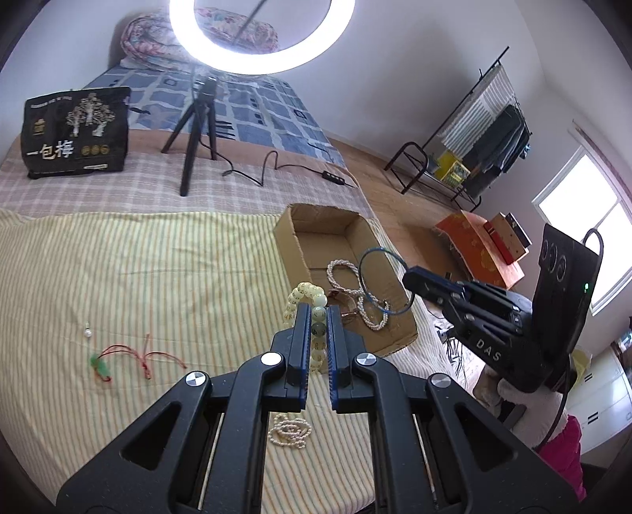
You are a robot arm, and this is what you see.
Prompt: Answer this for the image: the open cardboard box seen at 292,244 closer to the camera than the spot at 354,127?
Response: yes

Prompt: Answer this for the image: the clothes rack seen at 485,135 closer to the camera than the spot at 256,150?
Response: no

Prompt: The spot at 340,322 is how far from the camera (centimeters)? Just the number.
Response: 10.1

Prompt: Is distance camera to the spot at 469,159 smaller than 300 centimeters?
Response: yes

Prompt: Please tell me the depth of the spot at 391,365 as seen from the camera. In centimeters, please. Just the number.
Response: 7.4

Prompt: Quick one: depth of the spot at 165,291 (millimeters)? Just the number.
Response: 258

